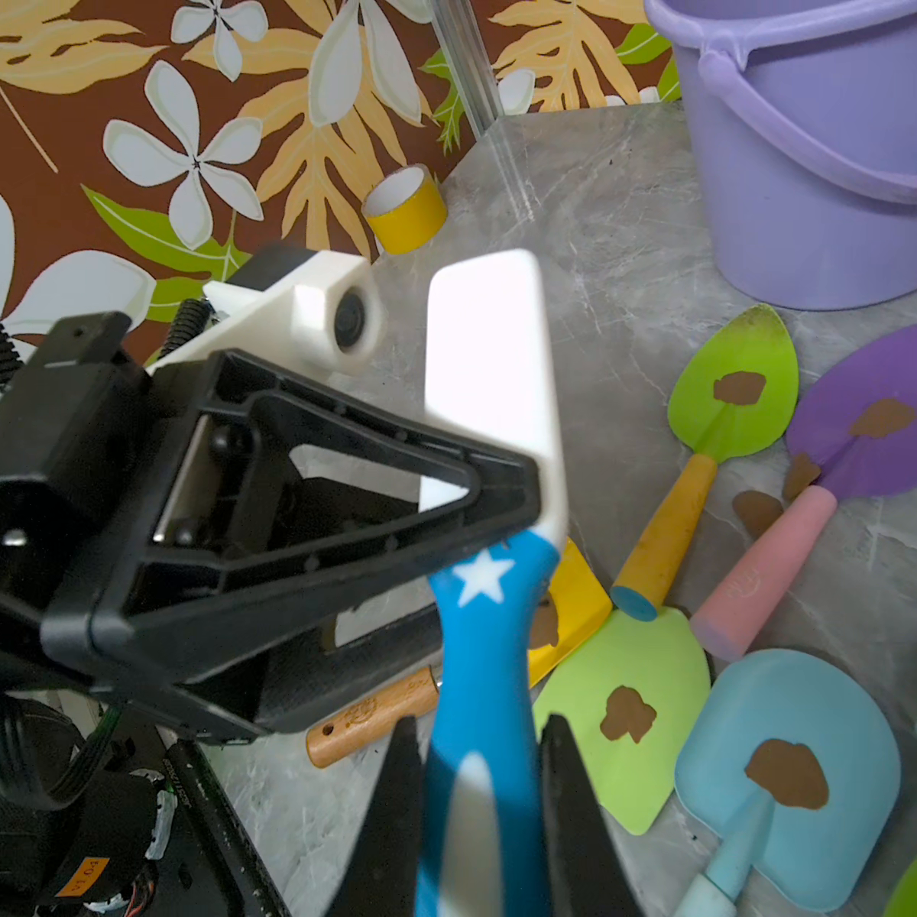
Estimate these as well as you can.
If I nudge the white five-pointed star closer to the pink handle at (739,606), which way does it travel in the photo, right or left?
right
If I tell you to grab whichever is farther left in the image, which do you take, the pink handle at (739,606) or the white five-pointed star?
the white five-pointed star
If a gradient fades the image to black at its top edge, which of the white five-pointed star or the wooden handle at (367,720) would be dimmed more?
the white five-pointed star
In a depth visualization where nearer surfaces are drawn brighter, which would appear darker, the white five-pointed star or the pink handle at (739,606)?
the pink handle
